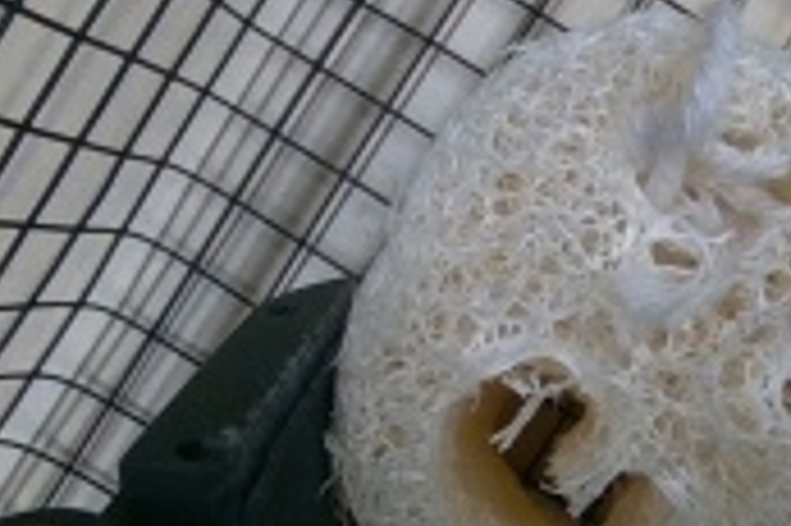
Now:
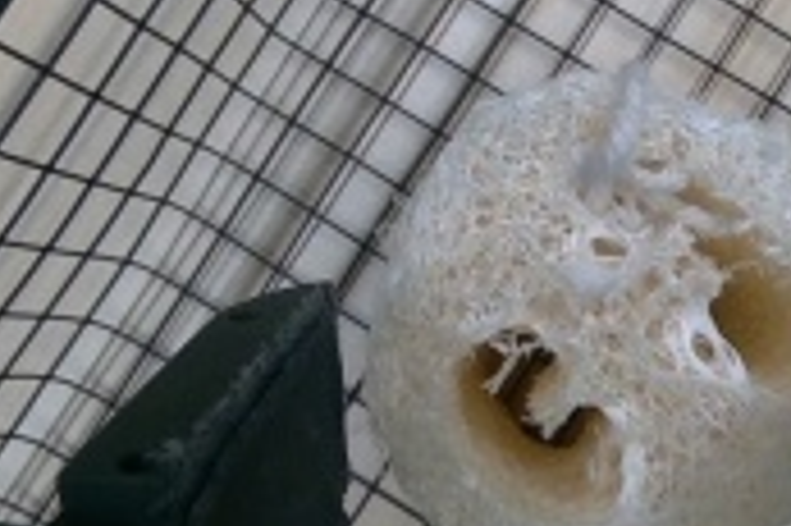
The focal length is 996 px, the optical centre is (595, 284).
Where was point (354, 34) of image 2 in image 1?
[349, 26]
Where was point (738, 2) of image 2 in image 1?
out of view
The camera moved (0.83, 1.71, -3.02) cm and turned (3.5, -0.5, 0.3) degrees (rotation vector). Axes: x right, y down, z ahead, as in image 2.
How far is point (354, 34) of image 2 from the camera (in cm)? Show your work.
In image 1: (349, 26)
Lens distortion: small
With the camera's turn undone = (349, 26) rotated by (-3.5, 0.5, -0.3) degrees = (360, 92)
Disparity in y = 92 − 34 = 58 px
Pixels from centre = 92 − 284 = -192 px
Depth = (focal length × move down − pixels from centre × move ahead) / disparity = (996 × 1.71 − (-192) × (-3.02)) / 58 = (1703.16 − 579.84) / 58 = 1123.32 / 58 = 19.4 cm
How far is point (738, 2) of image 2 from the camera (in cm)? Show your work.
In image 1: out of view, so can't triangulate
Estimated depth ≈ 19.6 cm
